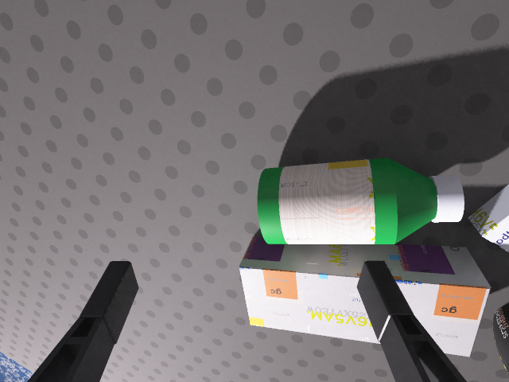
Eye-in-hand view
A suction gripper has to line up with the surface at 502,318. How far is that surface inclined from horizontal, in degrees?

74

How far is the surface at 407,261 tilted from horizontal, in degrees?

90

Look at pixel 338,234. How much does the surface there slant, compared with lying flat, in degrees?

16

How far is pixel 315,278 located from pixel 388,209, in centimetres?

8.4

